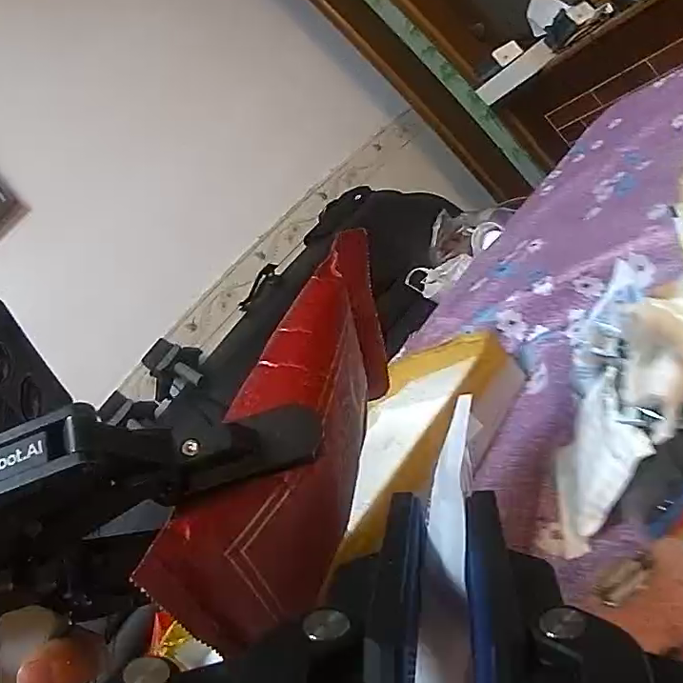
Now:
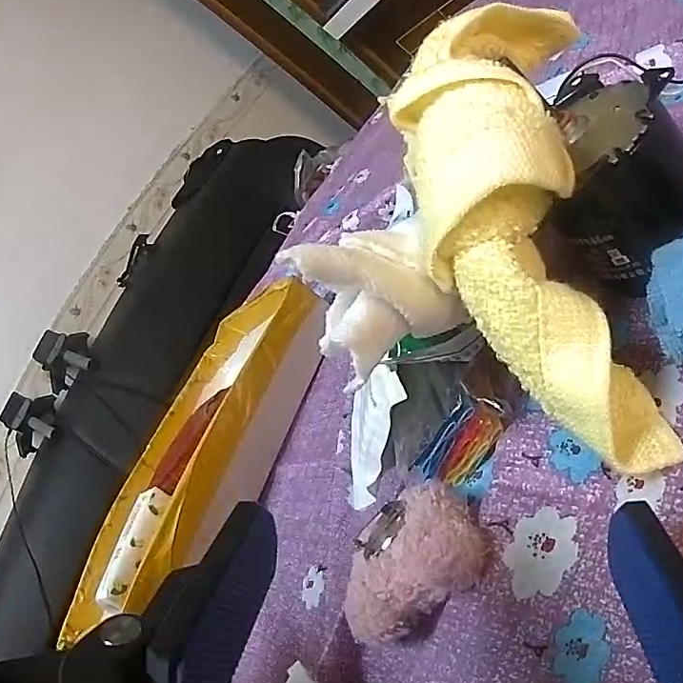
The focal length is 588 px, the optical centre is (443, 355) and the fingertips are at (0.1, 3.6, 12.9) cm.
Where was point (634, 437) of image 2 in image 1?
out of view
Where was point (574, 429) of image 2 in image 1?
out of view
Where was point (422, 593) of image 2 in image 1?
[676, 636]
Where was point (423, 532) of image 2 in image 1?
[679, 582]
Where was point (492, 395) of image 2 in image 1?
out of view
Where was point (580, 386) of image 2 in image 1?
out of view
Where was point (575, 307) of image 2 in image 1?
out of view
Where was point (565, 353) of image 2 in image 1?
out of view
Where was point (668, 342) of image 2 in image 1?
out of view
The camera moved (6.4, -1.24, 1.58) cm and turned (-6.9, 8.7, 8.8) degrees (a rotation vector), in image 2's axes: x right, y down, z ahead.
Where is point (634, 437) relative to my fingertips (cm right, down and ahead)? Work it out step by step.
In image 1: out of view, so can't triangulate
Depth ≈ 15.3 cm
Right of the camera ≈ 5.2 cm
Down from the camera ≈ 2.2 cm
From the fingertips = (right, down, depth) - fingertips = (5.2, 2.2, 15.3) - (0.1, 3.6, 12.9) = (5.1, -1.4, 2.4) cm
Between the fingers? no
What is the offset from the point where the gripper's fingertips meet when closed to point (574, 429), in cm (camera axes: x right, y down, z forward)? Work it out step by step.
In image 1: out of view, so can't triangulate
Depth ≈ 15.7 cm
Right of the camera = (x - centre x) · depth / focal length = (574 - 443) · 15.7 / 588 = 3.5 cm
Down from the camera = (y - centre y) · depth / focal length = (429 - 355) · 15.7 / 588 = 2.0 cm
From the fingertips = (right, down, depth) - fingertips = (3.5, 2.0, 15.7) - (0.1, 3.6, 12.9) = (3.4, -1.6, 2.8) cm
Between the fingers? no
